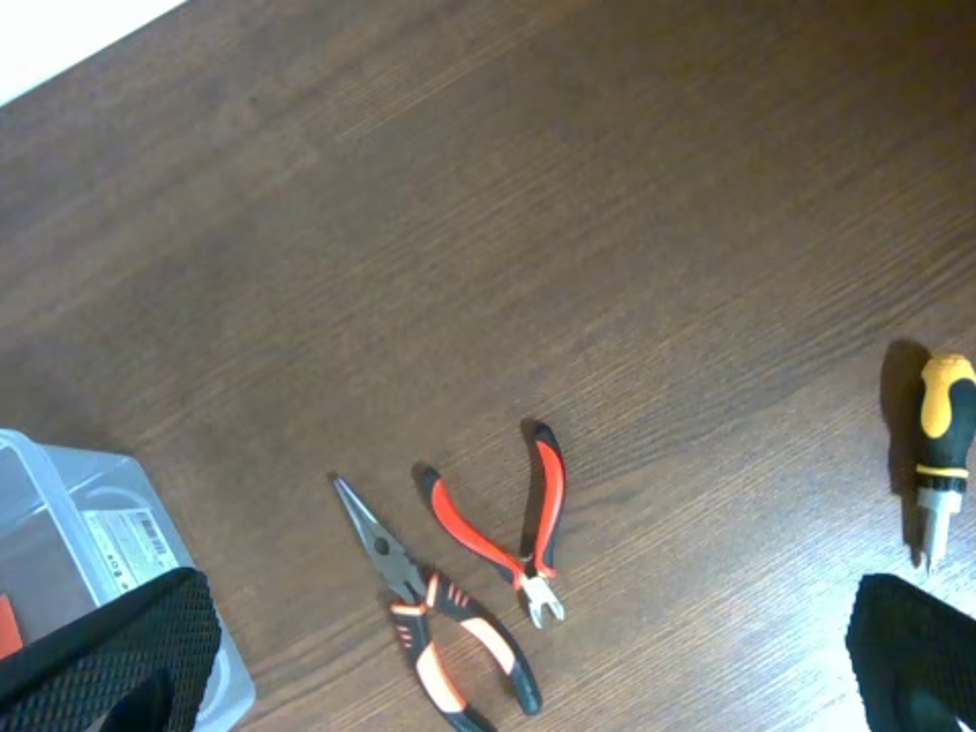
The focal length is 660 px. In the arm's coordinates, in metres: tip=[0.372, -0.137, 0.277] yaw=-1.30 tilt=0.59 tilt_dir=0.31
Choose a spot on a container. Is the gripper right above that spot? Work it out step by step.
Container: at (29, 521)
Going straight down, the gripper lands at: (545, 507)
Offset right in the image ≈ -0.302 m
Offset up in the image ≈ -0.013 m
Image right, in the arm's axes = (cos(yaw), sin(yaw)) = (cos(-1.30), sin(-1.30)) = (0.267, -0.964)
Image up, in the arm's axes = (-sin(yaw), cos(yaw)) = (0.964, 0.267)
Move = offset right × image right + offset up × image up = -0.302 × (0.267, -0.964) + (-0.013) × (0.964, 0.267) = (-0.093, 0.288) m
Target = tip + move = (0.372, -0.137) + (-0.093, 0.288) = (0.279, 0.151) m
Distance to move = √((-0.093)² + 0.288²) = 0.303 m
Lined up (within 0.02 m)? 0.303 ≥ 0.02, so no
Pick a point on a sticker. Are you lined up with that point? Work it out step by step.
Sticker: at (133, 545)
Going straight down, the gripper lands at: (545, 507)
Offset right in the image ≈ -0.203 m
Offset up in the image ≈ -0.020 m
Image right, in the arm's axes = (cos(yaw), sin(yaw)) = (cos(-1.30), sin(-1.30)) = (0.267, -0.964)
Image up, in the arm's axes = (-sin(yaw), cos(yaw)) = (0.964, 0.267)
Move = offset right × image right + offset up × image up = -0.203 × (0.267, -0.964) + (-0.020) × (0.964, 0.267) = (-0.073, 0.190) m
Target = tip + move = (0.372, -0.137) + (-0.073, 0.190) = (0.299, 0.053) m
Distance to move = √((-0.073)² + 0.190²) = 0.204 m
Lined up (within 0.02 m)? 0.204 ≥ 0.02, so no
